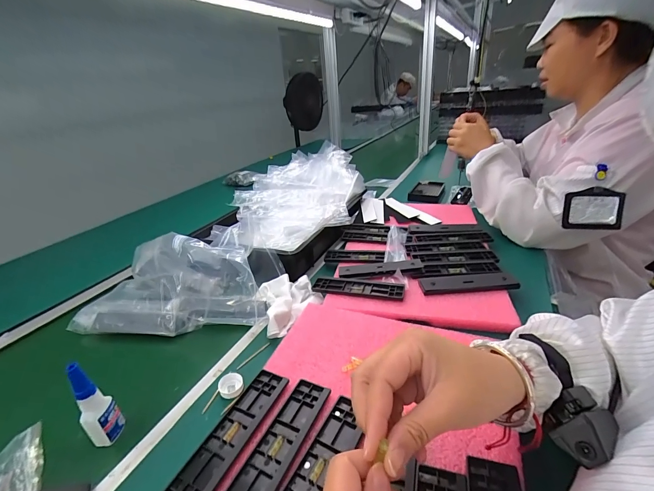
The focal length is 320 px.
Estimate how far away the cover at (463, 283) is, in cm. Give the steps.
Edges: (419, 286), (517, 280)
True size ≈ 16.7 cm
Apparent size = √((517 − 419)² + (286 − 280)²) = 98 px
Distance = focal length × true size / apparent size = 320 × 16.7 / 98 = 54.5 cm
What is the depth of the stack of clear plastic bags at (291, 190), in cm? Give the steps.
Edges: (239, 242), (363, 178)
True size ≈ 34.1 cm
Apparent size = √((363 − 239)² + (242 − 178)²) = 140 px
Distance = focal length × true size / apparent size = 320 × 34.1 / 140 = 77.9 cm
